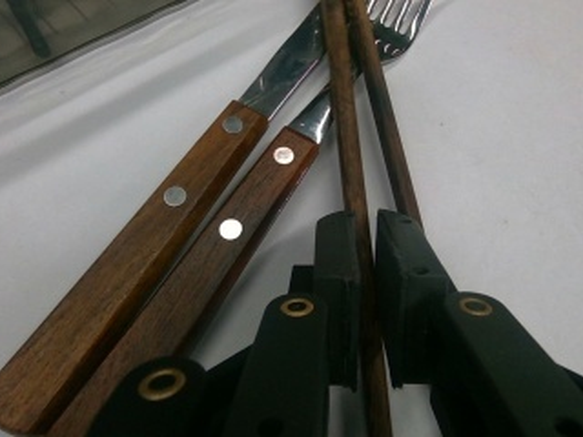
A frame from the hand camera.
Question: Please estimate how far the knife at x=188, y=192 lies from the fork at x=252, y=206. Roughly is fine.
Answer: 2 cm.

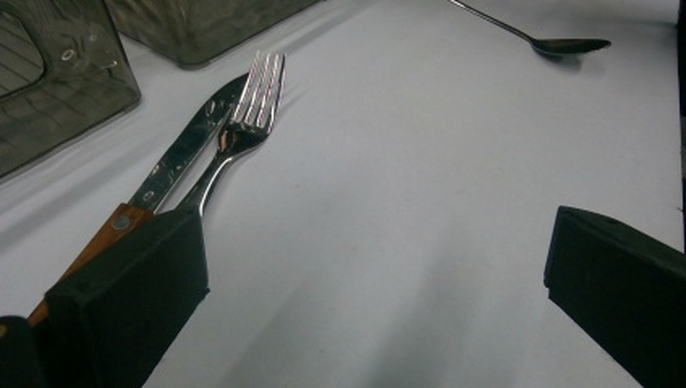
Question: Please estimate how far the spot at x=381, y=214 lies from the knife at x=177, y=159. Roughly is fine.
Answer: 10 cm.

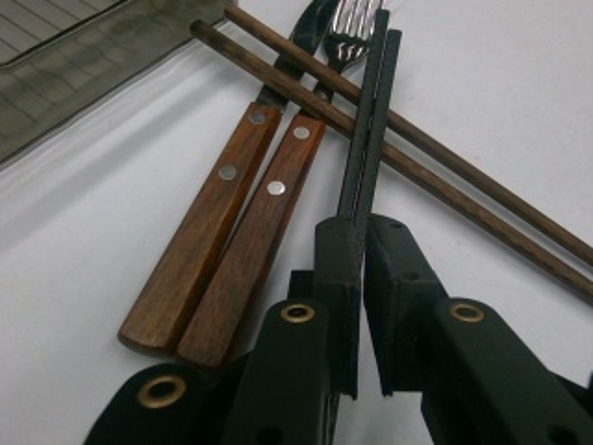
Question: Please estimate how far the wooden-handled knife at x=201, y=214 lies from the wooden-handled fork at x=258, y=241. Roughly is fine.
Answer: 2 cm.

